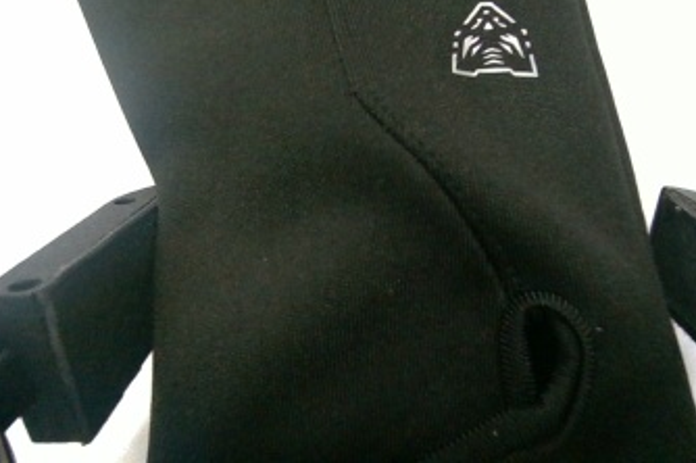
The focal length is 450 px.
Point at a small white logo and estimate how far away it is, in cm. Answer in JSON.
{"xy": [494, 40], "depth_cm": 7.8}
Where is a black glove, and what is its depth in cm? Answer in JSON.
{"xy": [365, 172], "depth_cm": 7.3}
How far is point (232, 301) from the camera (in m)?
0.07
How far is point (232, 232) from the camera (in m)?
0.07
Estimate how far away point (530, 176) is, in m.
0.07
